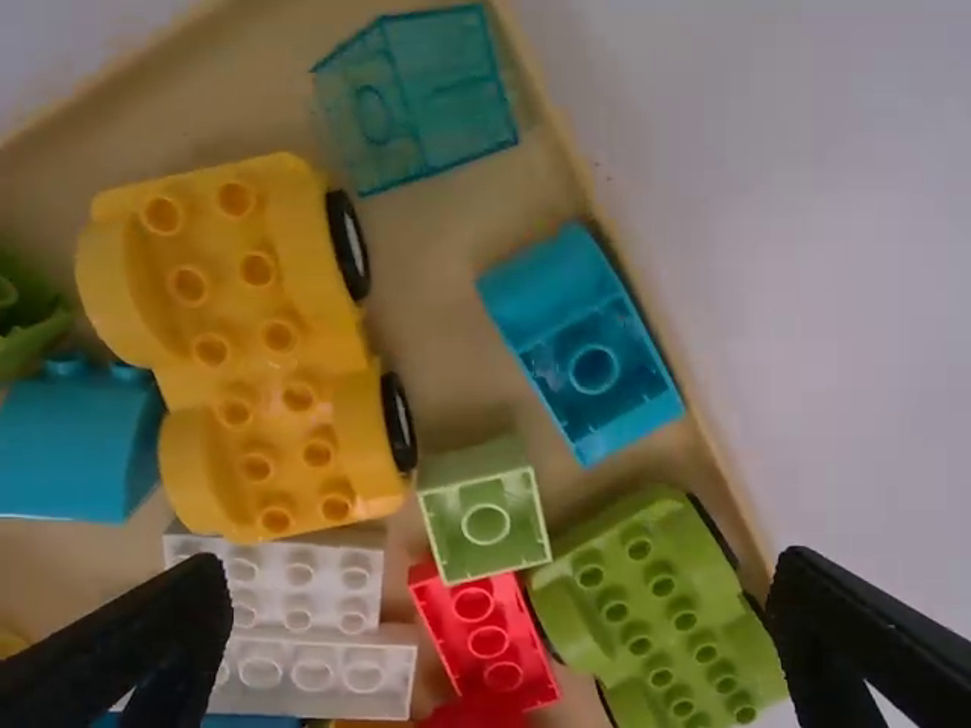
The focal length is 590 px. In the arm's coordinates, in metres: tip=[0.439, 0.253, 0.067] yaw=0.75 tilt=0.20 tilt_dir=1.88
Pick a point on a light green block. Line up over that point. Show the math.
Light green block: pixel (486, 520)
Where the gripper would land: (475, 410)
Offset right in the picture: about 0.002 m
Offset up in the picture: about -0.029 m
Picture right, in the arm's axes = (cos(yaw), sin(yaw)) = (cos(0.75), sin(0.75)) = (0.732, 0.682)
Picture up, in the arm's axes = (-sin(yaw), cos(yaw)) = (-0.682, 0.732)
Move = offset right * picture right + offset up * picture up = 0.002 * (0.732, 0.682) + (-0.029) * (-0.682, 0.732) = (0.021, -0.020) m
Target = tip + move = (0.439, 0.253) + (0.021, -0.020) = (0.460, 0.233) m
Distance to move = sqrt(0.021^2 + (-0.020)^2) = 0.029 m
Lined up to begin with (within 0.02 m)? 0.029 >= 0.02, so no
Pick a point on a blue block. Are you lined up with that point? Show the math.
Blue block: pixel (584, 346)
Where the gripper would land: (475, 410)
Offset right in the picture: about 0.028 m
Offset up in the picture: about 0.022 m
Picture right, in the arm's axes = (cos(yaw), sin(yaw)) = (cos(0.75), sin(0.75)) = (0.732, 0.682)
Picture up, in the arm's axes = (-sin(yaw), cos(yaw)) = (-0.682, 0.732)
Move = offset right * picture right + offset up * picture up = 0.028 * (0.732, 0.682) + 0.022 * (-0.682, 0.732) = (0.005, 0.035) m
Target = tip + move = (0.439, 0.253) + (0.005, 0.035) = (0.444, 0.288) m
Distance to move = sqrt(0.005^2 + 0.035^2) = 0.035 m
Lined up (within 0.02 m)? 0.035 >= 0.02, so no
